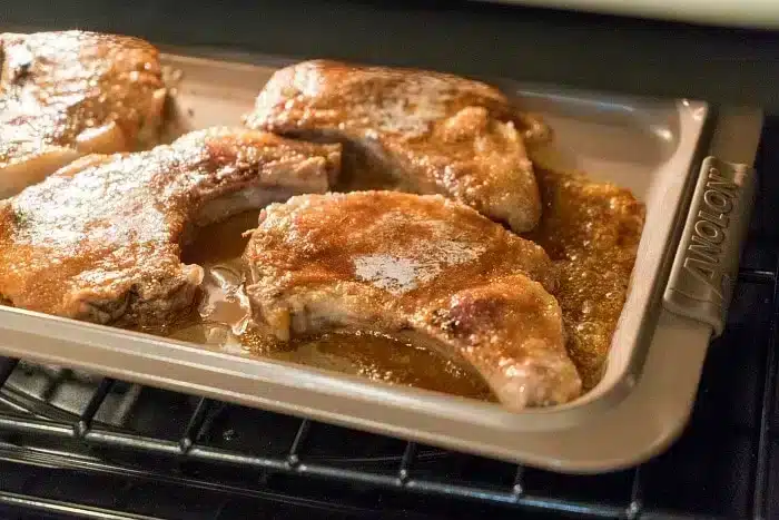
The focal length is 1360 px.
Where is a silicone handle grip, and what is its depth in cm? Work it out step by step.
Location: (712, 244)
Edge pixels: (694, 317), (730, 164)
Span in the image = sqrt((730 - 694)**2 + (317 - 164)**2) = 157 px
Physical span ~ 7.5 cm
Distance = focal length * physical span / span in the image = 1360 * 7.5 / 157 = 65.0 cm
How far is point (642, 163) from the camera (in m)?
0.744
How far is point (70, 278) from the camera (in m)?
0.664
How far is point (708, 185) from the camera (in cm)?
68.4
